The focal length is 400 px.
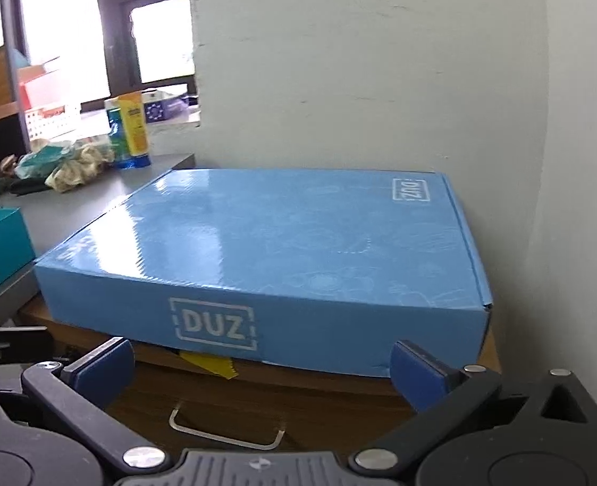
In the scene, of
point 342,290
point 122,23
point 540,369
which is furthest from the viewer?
point 122,23

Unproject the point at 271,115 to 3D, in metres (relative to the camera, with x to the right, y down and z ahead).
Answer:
(-0.042, -0.206, 0.626)

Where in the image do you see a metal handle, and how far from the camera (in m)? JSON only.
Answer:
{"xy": [227, 439], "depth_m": 0.298}

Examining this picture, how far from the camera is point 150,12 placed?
1414 millimetres

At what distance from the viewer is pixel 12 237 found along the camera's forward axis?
12.21 inches

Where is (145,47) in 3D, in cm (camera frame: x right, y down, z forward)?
(-64.3, -85.3, 149.3)

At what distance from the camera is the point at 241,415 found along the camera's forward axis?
30.3cm

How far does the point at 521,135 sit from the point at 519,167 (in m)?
0.05

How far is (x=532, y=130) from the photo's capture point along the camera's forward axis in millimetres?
541

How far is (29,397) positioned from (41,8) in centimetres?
223.7

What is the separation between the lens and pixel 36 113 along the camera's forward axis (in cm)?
73.4

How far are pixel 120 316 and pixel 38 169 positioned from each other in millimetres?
457

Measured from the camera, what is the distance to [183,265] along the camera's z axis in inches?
10.40

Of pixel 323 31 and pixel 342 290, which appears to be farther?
pixel 323 31

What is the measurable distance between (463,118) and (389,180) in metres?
0.26

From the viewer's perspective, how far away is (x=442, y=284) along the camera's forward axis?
0.747 feet

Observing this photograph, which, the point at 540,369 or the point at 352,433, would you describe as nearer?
the point at 352,433

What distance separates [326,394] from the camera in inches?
10.68
